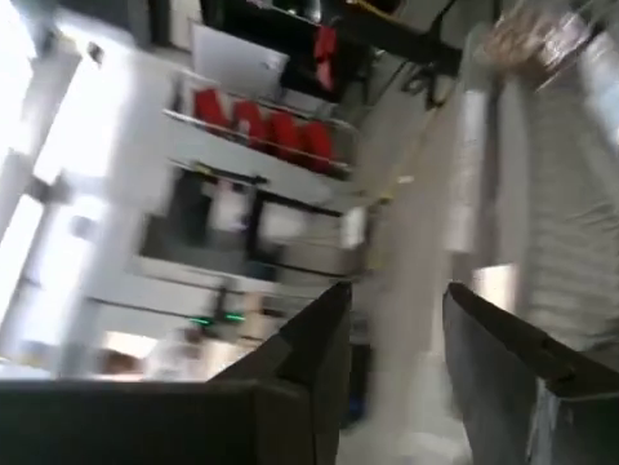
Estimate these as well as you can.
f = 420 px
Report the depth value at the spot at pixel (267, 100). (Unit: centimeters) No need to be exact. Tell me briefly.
The camera sees the spot at pixel (267, 100) at a depth of 399cm.
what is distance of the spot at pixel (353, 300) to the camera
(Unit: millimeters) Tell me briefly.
The spot at pixel (353, 300) has a depth from the camera of 3246mm.
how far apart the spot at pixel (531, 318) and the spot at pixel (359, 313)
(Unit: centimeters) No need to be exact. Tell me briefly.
The spot at pixel (531, 318) and the spot at pixel (359, 313) sit about 291cm from each other.
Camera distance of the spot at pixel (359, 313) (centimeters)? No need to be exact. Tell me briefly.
In camera coordinates, the spot at pixel (359, 313) has a depth of 306cm.
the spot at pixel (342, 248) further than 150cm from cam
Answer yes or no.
Yes.
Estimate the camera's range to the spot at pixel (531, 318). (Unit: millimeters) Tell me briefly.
The distance between the lens and the spot at pixel (531, 318) is 214mm.
